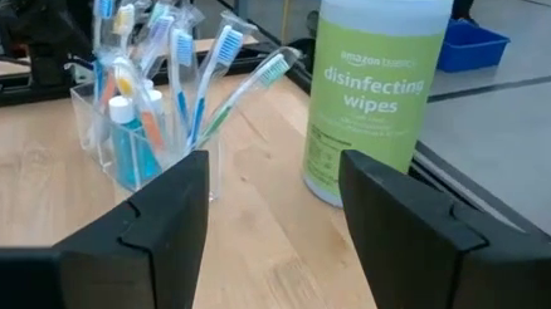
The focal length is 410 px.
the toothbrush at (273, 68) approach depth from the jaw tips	23.3 centimeters
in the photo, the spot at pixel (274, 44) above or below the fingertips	above
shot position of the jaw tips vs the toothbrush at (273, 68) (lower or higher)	lower
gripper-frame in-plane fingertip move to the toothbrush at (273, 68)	right: 2.2 centimeters; down: 4.3 centimeters
